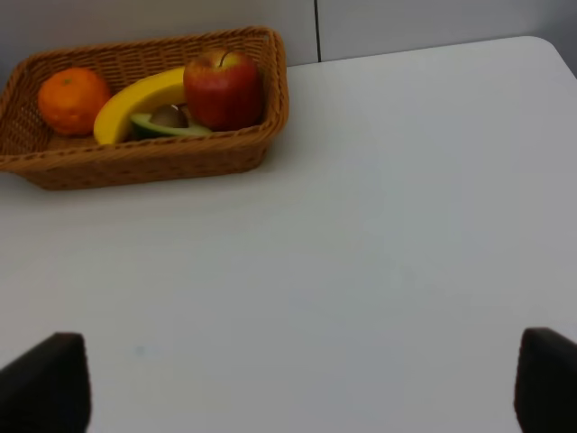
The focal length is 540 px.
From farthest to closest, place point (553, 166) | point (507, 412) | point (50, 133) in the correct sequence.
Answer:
point (50, 133)
point (553, 166)
point (507, 412)

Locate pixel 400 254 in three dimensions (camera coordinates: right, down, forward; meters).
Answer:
(0.096, 0.029, 0.459)

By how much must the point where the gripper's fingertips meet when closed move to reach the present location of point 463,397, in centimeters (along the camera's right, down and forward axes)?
(11.6, 9.0, 25.4)

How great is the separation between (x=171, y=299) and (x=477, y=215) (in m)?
0.274

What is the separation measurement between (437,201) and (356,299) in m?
0.129

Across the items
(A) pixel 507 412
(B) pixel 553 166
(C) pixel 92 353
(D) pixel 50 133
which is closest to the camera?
(A) pixel 507 412

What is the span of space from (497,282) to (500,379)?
82mm

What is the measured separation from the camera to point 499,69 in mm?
618

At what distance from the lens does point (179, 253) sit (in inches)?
19.11

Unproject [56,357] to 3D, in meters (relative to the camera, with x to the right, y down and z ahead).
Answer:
(-0.042, 0.025, 0.100)

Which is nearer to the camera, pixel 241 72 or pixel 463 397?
pixel 463 397

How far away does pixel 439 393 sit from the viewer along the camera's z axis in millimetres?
377

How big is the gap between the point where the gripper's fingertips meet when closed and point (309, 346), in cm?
29.8

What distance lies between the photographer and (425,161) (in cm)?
53.1

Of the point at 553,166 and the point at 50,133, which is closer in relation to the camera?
the point at 553,166

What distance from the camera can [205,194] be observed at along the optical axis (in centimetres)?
53.3

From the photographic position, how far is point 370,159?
54.2 centimetres

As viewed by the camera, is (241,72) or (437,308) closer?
(437,308)

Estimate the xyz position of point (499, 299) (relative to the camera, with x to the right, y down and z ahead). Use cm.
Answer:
(16.3, 6.0, 42.1)

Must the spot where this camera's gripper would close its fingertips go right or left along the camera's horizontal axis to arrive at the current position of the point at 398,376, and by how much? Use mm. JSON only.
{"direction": "right", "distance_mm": 74}

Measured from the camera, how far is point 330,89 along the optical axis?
0.627m

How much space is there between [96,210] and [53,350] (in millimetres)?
455

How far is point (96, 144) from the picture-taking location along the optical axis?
57.8cm

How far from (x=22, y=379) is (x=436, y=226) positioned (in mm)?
422

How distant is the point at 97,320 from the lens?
44.7 centimetres

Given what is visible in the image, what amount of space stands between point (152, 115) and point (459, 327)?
1.109ft

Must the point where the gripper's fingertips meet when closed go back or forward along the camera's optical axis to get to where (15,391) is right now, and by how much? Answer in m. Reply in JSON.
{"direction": "back", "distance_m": 0.032}
